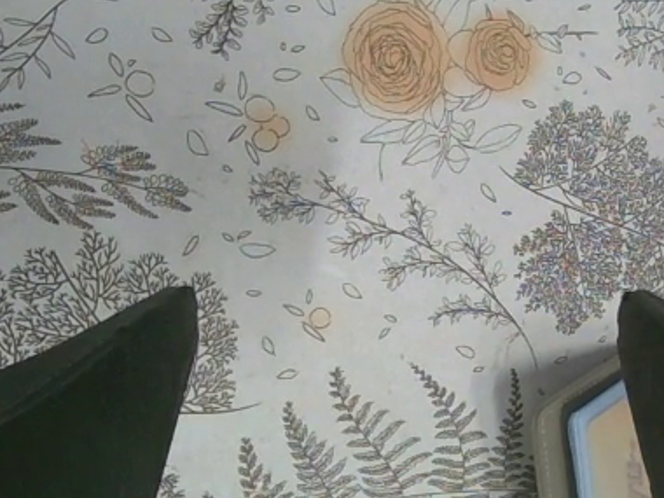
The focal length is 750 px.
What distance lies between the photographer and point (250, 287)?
0.250 metres

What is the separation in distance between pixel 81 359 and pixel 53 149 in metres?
0.133

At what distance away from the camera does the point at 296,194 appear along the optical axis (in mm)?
250

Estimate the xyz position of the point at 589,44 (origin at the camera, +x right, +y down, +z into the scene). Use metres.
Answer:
(0.100, -0.080, 0.279)

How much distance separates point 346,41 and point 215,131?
0.174ft

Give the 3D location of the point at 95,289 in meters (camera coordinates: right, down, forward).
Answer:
(-0.070, 0.012, 0.235)

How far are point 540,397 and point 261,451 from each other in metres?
0.111

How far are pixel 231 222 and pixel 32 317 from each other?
6.3 centimetres

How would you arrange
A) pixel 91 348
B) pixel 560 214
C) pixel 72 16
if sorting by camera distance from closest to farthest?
pixel 91 348 < pixel 72 16 < pixel 560 214

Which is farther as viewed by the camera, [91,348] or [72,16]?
[72,16]

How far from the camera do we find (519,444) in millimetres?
290

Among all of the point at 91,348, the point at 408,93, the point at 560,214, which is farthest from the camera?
the point at 560,214

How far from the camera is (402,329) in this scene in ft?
0.880

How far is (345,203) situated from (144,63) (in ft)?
0.253

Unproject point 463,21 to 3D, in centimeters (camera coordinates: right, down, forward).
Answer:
(4.7, -8.1, 26.1)

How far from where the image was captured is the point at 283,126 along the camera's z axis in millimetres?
246

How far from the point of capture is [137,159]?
234mm

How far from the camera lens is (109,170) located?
0.231 m

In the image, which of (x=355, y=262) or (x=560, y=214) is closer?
(x=355, y=262)

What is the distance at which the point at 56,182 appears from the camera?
0.747ft

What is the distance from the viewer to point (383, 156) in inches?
10.16
